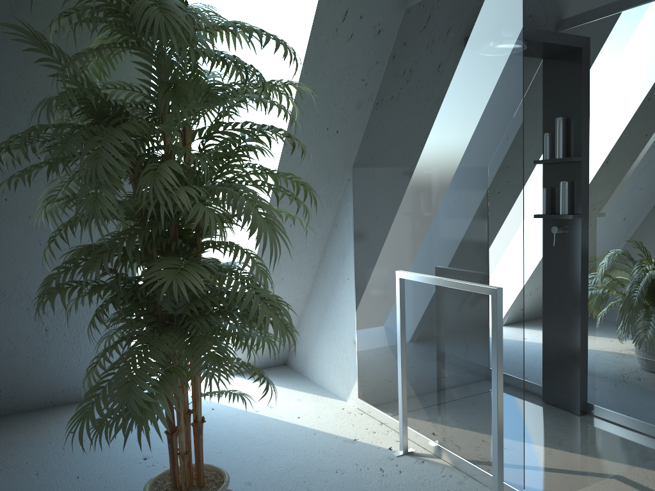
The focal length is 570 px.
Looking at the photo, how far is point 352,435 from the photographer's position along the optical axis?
2878 mm

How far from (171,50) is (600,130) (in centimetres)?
222

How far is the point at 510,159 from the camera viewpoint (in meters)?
2.10

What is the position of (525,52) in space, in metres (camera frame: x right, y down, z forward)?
(1.03, -1.00, 2.94)

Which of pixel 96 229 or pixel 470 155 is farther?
pixel 96 229

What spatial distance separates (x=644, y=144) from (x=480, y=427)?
60.7 inches

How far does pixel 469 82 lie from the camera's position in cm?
227

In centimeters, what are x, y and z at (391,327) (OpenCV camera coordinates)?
(32, 42, 288)

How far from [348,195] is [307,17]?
1006mm

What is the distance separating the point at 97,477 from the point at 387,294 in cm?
158

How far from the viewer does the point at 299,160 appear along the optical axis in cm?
294

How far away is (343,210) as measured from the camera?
3.23 meters

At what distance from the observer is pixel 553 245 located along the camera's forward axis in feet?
10.0

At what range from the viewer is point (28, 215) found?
99.5 inches

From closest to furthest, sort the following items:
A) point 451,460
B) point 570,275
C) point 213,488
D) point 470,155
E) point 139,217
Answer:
point 139,217 < point 213,488 < point 470,155 < point 451,460 < point 570,275

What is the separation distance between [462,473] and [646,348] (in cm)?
112

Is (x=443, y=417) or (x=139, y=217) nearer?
(x=139, y=217)

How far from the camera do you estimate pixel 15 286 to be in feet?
9.00

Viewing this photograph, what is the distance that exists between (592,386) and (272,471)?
1.75m

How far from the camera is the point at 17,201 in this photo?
2.46m

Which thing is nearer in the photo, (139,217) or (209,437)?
(139,217)

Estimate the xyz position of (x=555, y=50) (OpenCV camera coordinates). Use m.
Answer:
(1.18, -1.00, 2.93)

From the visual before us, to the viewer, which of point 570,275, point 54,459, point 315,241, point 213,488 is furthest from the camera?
point 315,241
